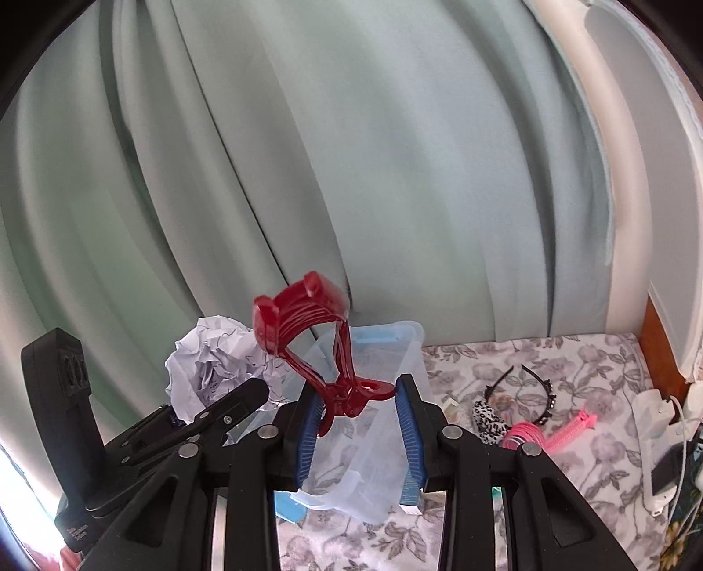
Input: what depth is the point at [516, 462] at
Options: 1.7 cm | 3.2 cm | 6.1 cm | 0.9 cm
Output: 6.1 cm
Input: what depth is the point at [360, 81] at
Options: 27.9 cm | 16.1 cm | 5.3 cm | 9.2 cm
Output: 27.9 cm
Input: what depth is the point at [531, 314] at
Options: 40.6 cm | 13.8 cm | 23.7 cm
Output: 40.6 cm
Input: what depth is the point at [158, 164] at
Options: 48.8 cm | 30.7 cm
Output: 30.7 cm
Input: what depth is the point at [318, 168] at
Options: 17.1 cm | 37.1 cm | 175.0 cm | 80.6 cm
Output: 37.1 cm
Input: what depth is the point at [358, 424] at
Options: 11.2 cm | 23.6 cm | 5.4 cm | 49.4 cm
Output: 49.4 cm
